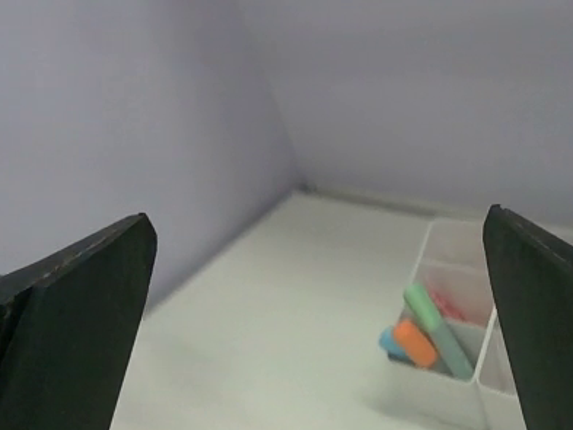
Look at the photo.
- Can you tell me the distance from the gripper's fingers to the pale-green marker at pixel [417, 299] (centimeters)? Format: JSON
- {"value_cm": 44.6}
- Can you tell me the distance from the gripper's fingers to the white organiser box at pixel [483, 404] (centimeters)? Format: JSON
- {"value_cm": 42.1}
